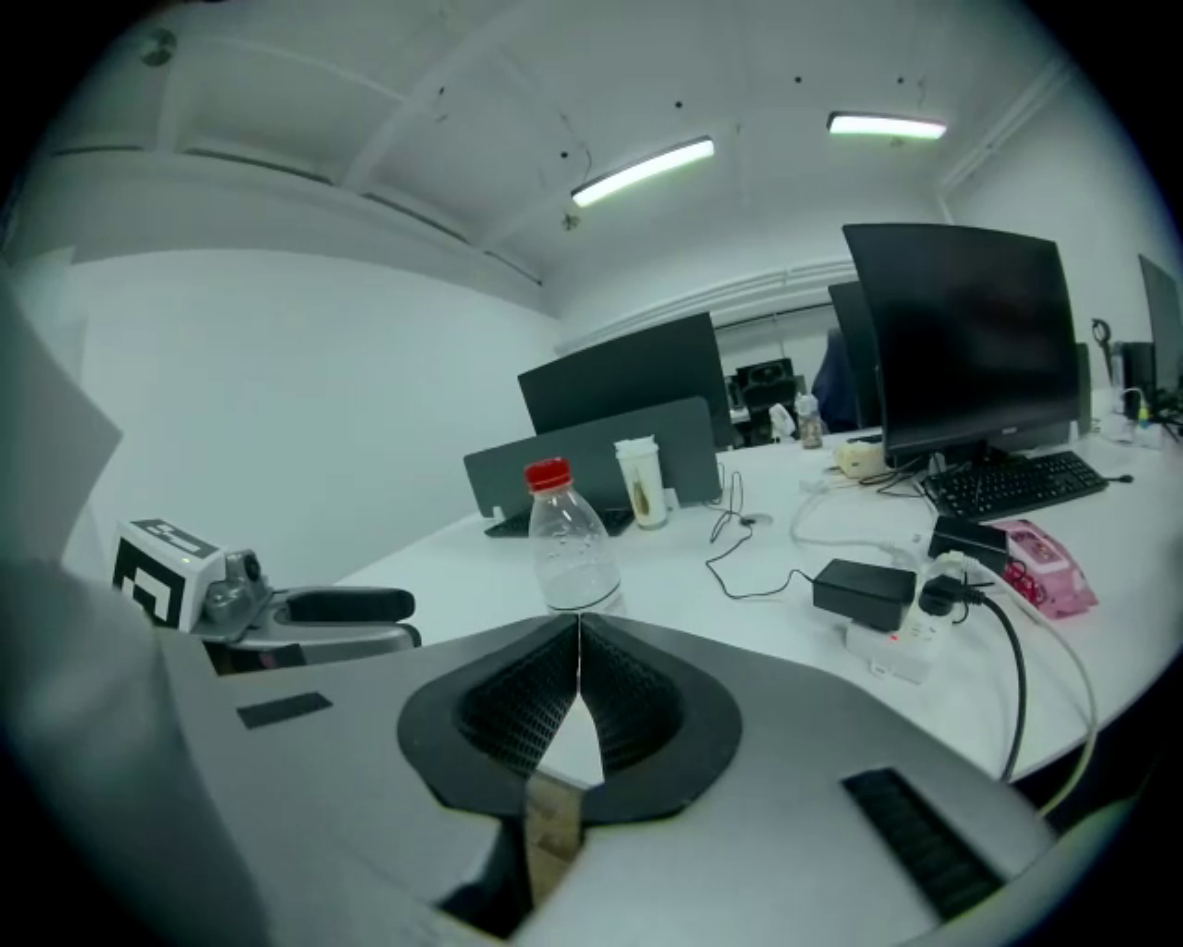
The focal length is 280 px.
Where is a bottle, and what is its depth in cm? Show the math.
Location: (568, 539)
Edges: (532, 545), (601, 524)
Apparent span = √((601 - 532)² + (545 - 524)²) = 72 px
Actual span ≈ 5.0 cm
Distance from the camera = focal length · actual span / apparent span = 280 · 5.0 / 72 = 19.4 cm
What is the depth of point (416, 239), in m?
1.625
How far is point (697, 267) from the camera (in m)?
2.309
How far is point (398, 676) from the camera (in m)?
0.053
